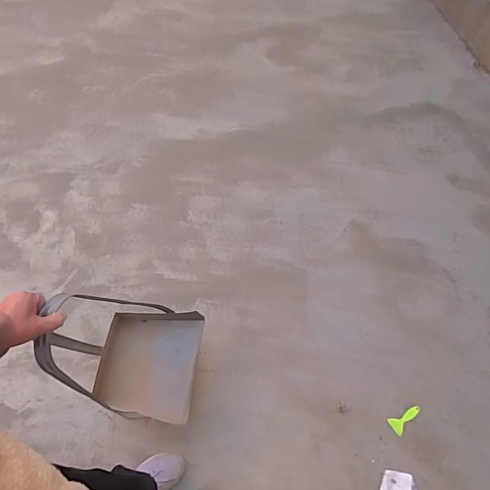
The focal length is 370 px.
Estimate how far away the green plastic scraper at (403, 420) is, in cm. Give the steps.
Opposite edges: (388, 424), (420, 408)
Actual size ≈ 11.0 cm
Size in the image = sqrt((420 - 388)^2 + (424 - 408)^2) = 36 px
Distance = focal length * actual size / size in the image = 370 * 11.0 / 36 = 113.1 cm
